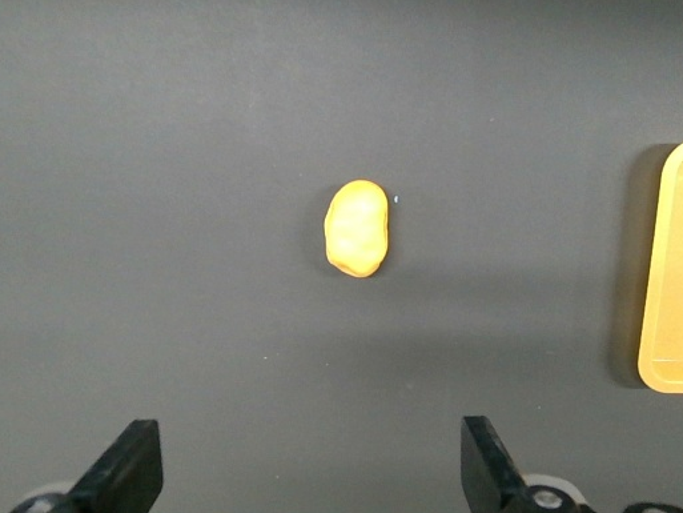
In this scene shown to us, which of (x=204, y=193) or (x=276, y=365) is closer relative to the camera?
(x=204, y=193)

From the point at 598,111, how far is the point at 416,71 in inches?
7.36

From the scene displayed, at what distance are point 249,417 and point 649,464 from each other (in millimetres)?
462

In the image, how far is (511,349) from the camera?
0.560m

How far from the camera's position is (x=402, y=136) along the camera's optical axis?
51.5 cm

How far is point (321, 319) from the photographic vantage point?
554 mm

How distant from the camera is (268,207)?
20.87 inches

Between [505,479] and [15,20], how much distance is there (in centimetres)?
58.5

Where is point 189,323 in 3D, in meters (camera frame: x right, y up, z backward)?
(-0.163, -0.072, -0.555)

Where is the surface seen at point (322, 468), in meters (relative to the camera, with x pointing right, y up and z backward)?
(-0.021, -0.243, -0.590)

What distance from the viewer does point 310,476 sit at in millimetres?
592

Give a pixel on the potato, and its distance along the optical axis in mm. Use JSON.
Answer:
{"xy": [357, 228], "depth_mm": 483}

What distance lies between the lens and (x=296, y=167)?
0.522m

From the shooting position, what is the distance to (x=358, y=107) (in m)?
0.510

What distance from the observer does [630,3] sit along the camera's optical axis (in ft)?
1.605

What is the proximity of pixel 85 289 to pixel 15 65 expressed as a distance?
23.1cm

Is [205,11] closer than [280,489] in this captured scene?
Yes
